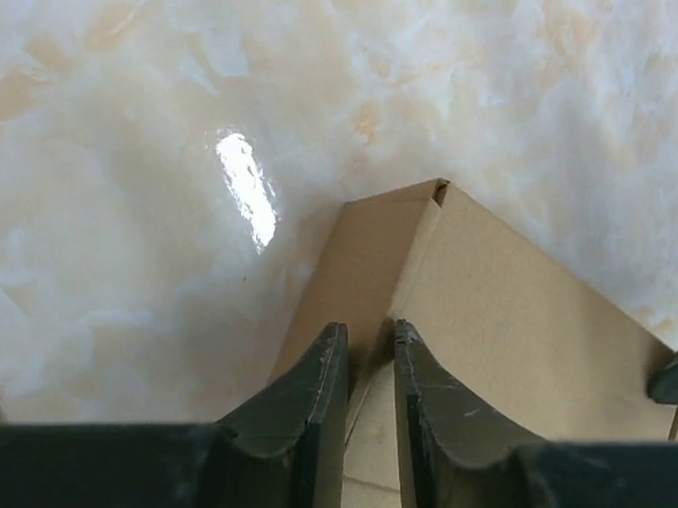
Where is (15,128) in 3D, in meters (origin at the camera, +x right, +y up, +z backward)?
(-0.086, 0.033, -0.144)

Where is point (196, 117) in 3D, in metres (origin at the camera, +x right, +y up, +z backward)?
(-0.044, 0.042, -0.168)

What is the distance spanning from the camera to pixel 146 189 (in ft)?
0.529

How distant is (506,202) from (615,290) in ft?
0.330

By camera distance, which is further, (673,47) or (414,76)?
(673,47)

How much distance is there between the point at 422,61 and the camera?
210 millimetres

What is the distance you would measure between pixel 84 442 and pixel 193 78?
0.494 feet

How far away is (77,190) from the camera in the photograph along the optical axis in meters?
0.152

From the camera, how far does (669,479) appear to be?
0.099ft

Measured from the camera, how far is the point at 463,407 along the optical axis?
0.085 m

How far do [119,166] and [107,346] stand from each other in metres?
0.053

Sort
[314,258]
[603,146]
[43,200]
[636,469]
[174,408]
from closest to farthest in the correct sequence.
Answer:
1. [636,469]
2. [43,200]
3. [174,408]
4. [314,258]
5. [603,146]

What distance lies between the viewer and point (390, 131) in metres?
0.204

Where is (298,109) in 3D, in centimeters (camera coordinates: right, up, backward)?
(-1.4, 5.0, -18.5)

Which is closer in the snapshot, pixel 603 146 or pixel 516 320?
pixel 516 320

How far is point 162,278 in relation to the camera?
16.5cm

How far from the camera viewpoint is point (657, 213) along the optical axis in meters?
0.302

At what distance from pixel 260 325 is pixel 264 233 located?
3.1cm

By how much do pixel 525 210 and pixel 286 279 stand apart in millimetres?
125

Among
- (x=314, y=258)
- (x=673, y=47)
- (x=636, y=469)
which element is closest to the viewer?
(x=636, y=469)

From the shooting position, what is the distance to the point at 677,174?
1.021 feet

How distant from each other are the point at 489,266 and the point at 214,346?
0.307 feet

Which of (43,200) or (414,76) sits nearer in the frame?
(43,200)
